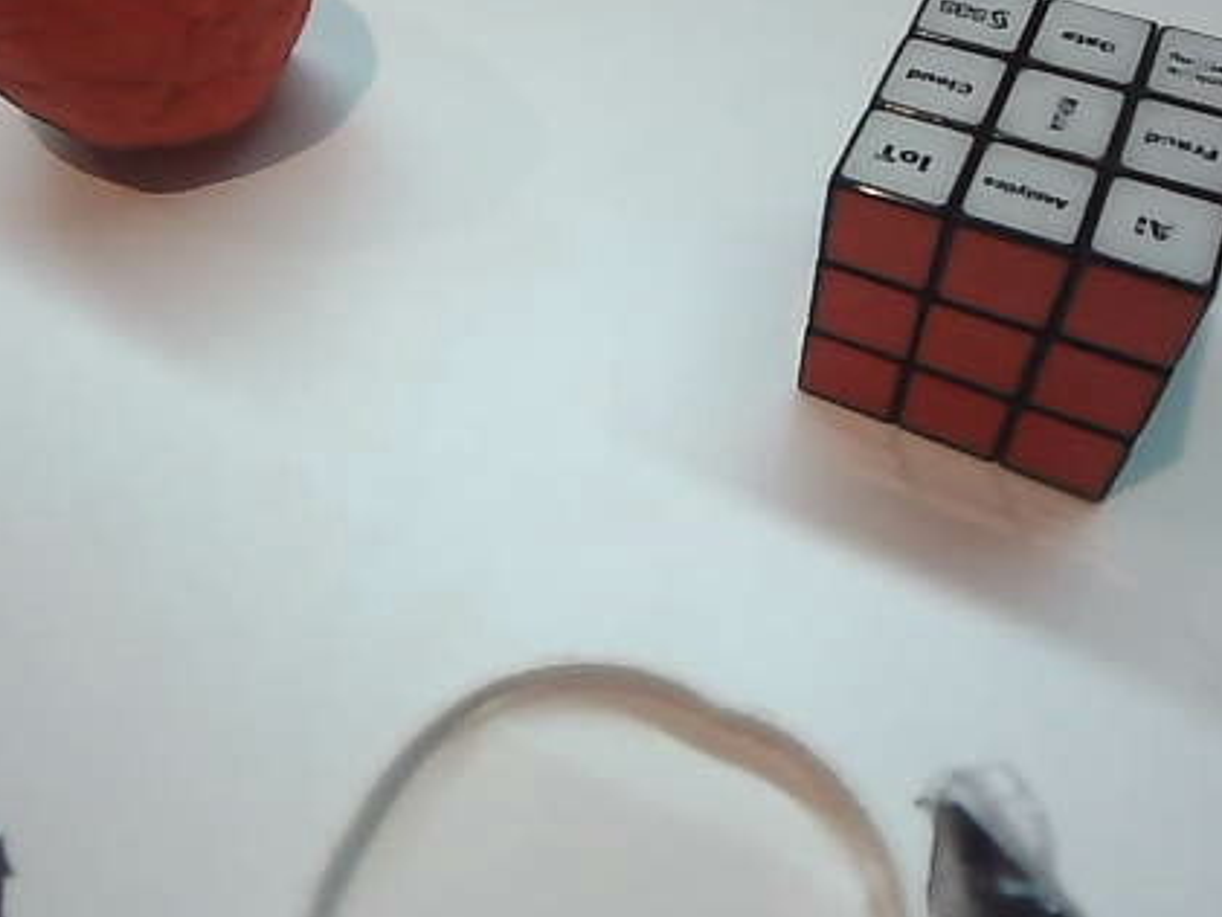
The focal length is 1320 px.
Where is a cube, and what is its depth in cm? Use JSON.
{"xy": [1034, 184], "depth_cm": 20.2}
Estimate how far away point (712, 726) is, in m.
0.209
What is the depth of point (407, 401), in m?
0.248
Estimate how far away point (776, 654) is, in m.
0.217
